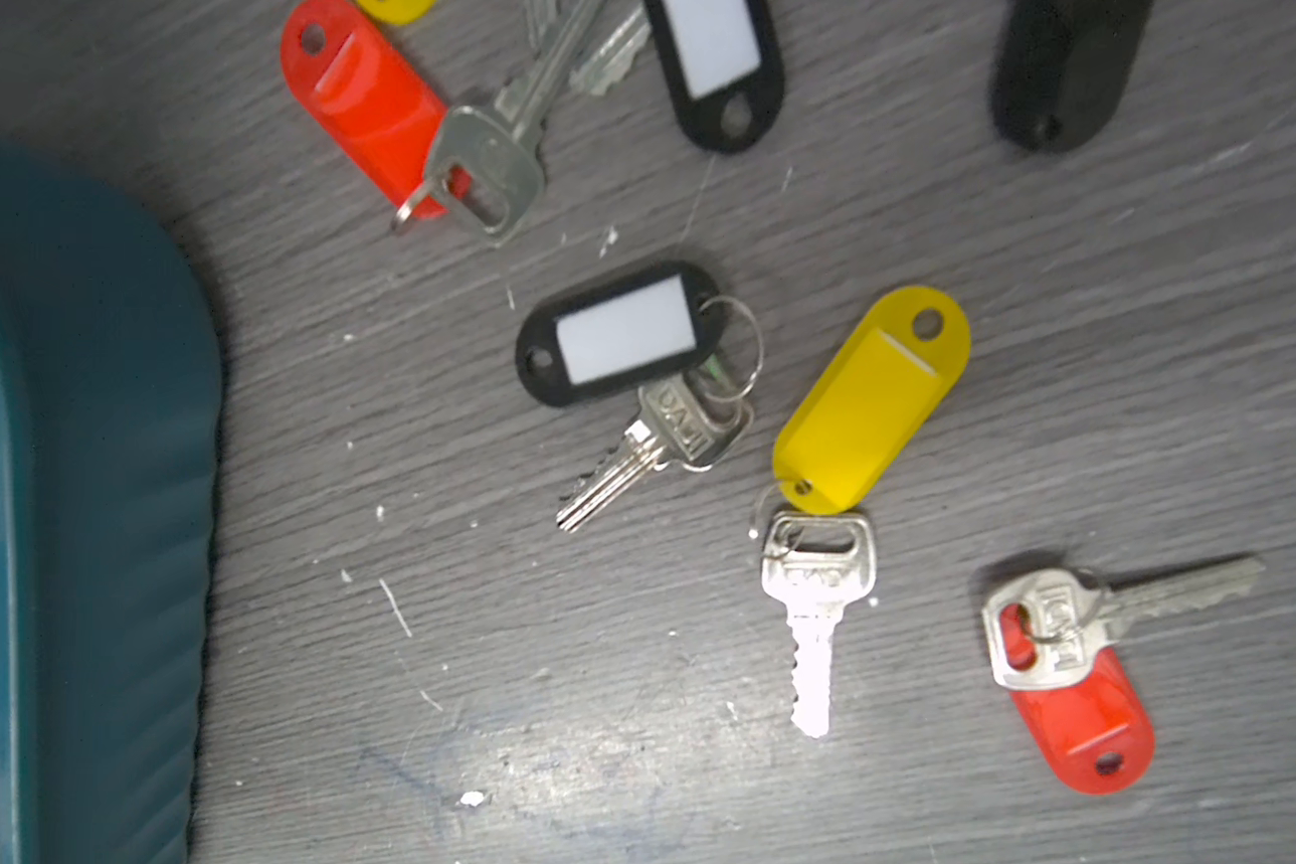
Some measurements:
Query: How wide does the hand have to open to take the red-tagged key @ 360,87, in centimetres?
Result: 2.3 cm.
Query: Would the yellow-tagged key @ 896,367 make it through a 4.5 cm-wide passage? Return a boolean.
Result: True
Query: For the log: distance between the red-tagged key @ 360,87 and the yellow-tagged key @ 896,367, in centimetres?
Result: 12.8 cm.
